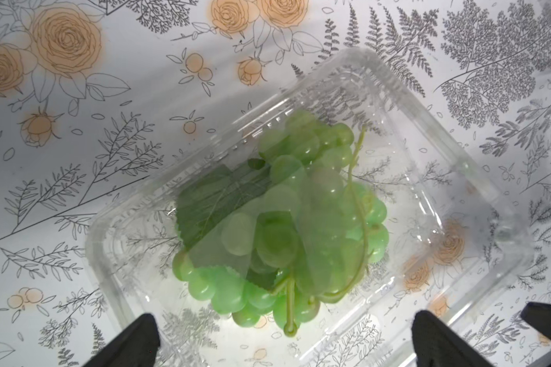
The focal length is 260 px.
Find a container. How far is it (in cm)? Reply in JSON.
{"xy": [458, 248], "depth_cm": 24.2}
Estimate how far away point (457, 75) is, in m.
0.23
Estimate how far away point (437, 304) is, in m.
0.24
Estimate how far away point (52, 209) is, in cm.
16.8
